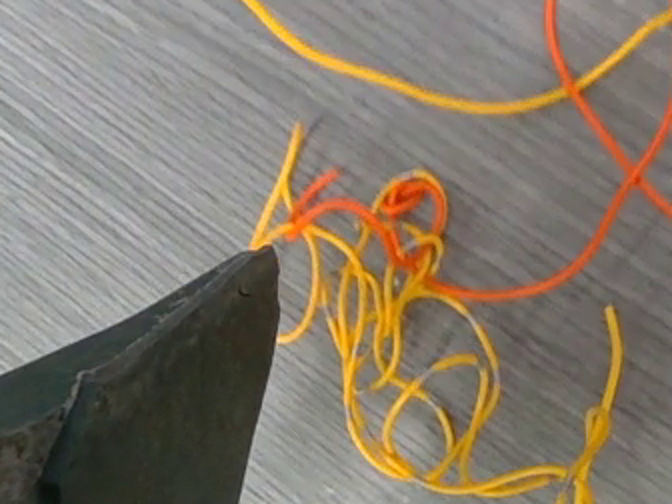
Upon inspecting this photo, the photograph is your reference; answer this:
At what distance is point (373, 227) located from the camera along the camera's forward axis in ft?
0.644

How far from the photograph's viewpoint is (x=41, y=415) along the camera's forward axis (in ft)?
0.286

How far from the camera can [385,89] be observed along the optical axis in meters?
0.196

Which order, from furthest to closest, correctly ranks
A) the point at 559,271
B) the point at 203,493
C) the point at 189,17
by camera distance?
1. the point at 189,17
2. the point at 559,271
3. the point at 203,493

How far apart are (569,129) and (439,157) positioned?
30mm

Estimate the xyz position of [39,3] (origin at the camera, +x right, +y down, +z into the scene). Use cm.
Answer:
(-7.0, -6.0, 21.7)

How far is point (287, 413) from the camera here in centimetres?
20.4

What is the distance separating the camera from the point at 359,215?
0.647 feet

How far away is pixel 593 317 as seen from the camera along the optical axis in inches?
7.31

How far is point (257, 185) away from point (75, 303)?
0.051m

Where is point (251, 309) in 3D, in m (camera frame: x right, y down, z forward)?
(-0.013, 0.009, 0.142)

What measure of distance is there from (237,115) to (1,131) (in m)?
0.058

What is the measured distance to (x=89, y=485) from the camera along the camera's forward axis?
8.9 centimetres

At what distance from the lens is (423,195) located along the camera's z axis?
0.636 ft

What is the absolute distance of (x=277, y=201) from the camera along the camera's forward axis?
0.203 m

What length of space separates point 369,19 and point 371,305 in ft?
0.213

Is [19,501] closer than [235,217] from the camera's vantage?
Yes

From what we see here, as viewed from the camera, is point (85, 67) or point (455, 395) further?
point (85, 67)

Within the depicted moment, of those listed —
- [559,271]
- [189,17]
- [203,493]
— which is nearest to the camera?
[203,493]

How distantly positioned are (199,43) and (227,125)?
2.1 cm

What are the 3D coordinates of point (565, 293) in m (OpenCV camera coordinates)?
(0.051, 0.009, 0.187)

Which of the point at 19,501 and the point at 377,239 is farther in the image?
the point at 377,239

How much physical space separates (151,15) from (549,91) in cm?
9.5
